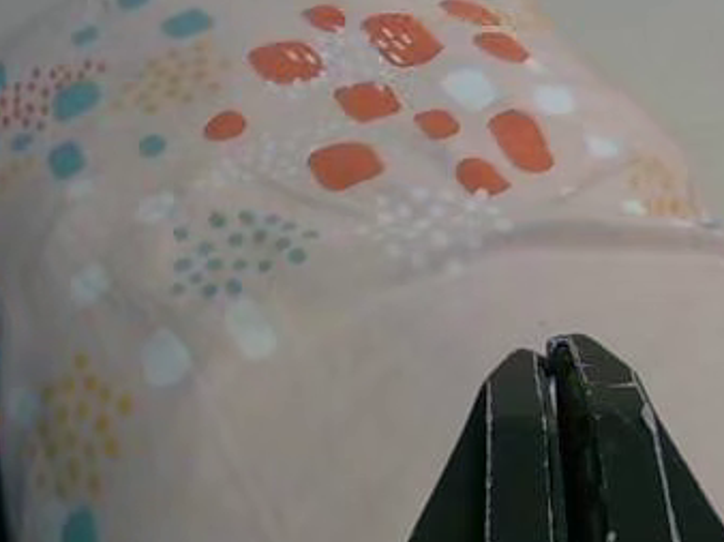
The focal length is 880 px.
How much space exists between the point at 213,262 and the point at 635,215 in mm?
181

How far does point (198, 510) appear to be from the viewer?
1.030 feet

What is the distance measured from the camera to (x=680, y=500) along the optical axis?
0.072 m

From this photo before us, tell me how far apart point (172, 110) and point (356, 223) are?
11.6 centimetres

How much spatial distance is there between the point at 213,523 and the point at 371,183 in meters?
0.154

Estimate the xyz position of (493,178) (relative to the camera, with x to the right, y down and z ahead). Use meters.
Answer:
(0.059, -0.040, 0.380)

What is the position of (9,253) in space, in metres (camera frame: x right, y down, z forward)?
(-0.150, -0.007, 0.403)

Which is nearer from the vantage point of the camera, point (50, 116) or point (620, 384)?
point (620, 384)

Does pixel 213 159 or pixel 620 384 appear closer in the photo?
pixel 620 384

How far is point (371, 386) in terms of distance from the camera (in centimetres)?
32.3

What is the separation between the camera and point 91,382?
356 millimetres

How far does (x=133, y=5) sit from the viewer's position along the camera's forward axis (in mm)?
491

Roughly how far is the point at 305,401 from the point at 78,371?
0.097 meters

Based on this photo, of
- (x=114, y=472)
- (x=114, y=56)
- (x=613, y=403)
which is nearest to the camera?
(x=613, y=403)

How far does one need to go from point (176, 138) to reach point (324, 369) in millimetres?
143

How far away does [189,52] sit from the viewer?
1.482ft

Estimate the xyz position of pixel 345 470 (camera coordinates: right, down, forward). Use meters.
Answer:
(-0.005, 0.070, 0.308)

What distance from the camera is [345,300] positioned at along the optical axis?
34.6cm

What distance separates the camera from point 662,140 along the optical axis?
1.446 feet

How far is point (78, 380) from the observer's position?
1.178 ft

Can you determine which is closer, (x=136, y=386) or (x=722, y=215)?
(x=136, y=386)

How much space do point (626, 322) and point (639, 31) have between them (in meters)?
0.331

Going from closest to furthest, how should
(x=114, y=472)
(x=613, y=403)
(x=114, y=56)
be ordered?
(x=613, y=403), (x=114, y=472), (x=114, y=56)
